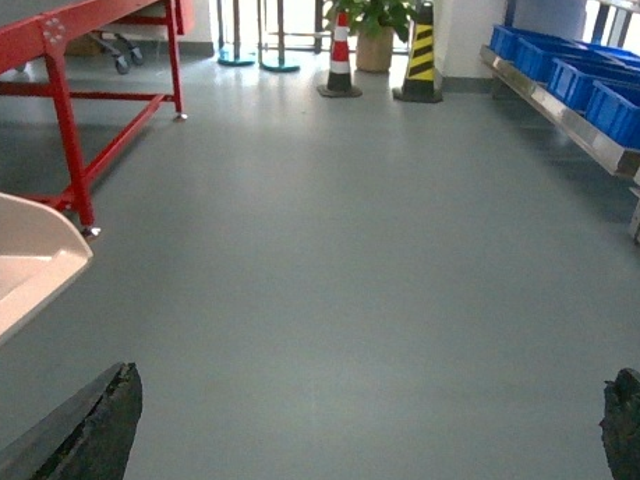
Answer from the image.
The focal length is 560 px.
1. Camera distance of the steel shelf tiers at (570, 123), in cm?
250.3 cm
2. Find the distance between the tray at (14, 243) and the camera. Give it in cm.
33.7 cm
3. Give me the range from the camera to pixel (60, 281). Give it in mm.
314 mm
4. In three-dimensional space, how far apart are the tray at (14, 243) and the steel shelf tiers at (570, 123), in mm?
2587 mm
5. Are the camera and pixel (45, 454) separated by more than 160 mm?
no
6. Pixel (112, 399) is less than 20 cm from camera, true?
yes
